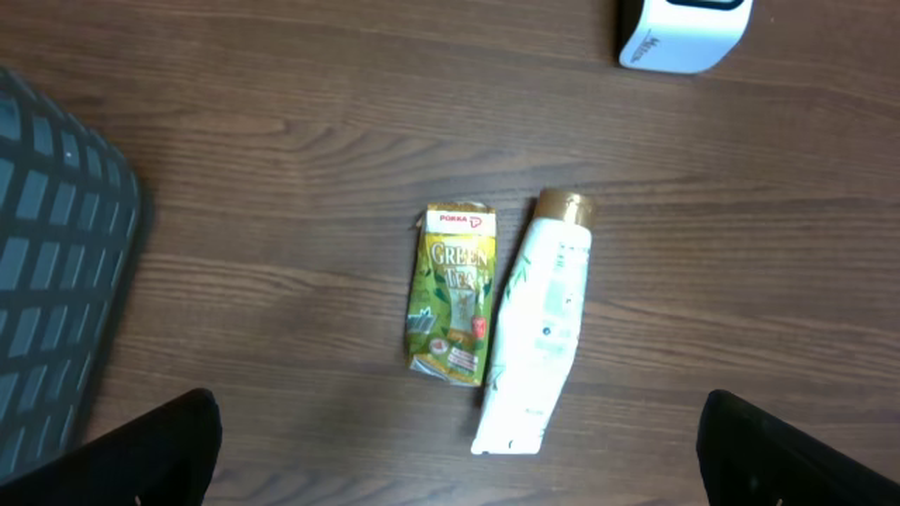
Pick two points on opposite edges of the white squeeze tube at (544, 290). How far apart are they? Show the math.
Physical span ≈ 20.4 cm
Edge pixels: (512, 452), (565, 192)
Span in the image = √((565 - 512)² + (452 - 192)²) = 265 px
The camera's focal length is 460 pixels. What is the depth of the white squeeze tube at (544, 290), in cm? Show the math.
Distance = focal length · physical span / span in the image = 460 · 20.4 / 265 = 35.4 cm
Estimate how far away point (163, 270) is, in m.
0.363
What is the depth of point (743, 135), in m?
0.421
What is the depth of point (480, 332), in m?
0.328
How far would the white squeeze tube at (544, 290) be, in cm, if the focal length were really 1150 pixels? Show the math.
Distance = focal length · physical span / span in the image = 1150 · 20.4 / 265 = 88.5 cm
